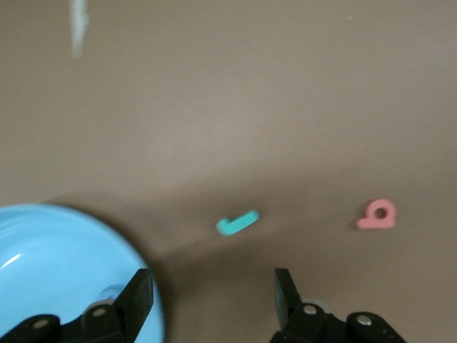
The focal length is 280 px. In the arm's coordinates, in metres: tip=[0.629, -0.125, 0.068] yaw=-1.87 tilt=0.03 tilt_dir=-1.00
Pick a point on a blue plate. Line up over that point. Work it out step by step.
Blue plate: pixel (57, 264)
Going straight down, the gripper lands at: (217, 240)
Error right in the picture ≈ -0.134 m
Error up in the picture ≈ -0.015 m
Picture right, in the arm's axes = (cos(yaw), sin(yaw)) = (cos(-1.87), sin(-1.87)) = (-0.295, -0.956)
Picture up, in the arm's axes = (-sin(yaw), cos(yaw)) = (0.956, -0.295)
Move = error right × picture right + error up × picture up = -0.134 × (-0.295, -0.956) + (-0.015) × (0.956, -0.295) = (0.025, 0.133) m
Target = tip + move = (0.629, -0.125) + (0.025, 0.133) = (0.654, 0.008) m
Distance to move = √(0.025² + 0.133²) = 0.135 m
Lined up before the move (within 0.02 m)? 0.135 ≥ 0.02, so no
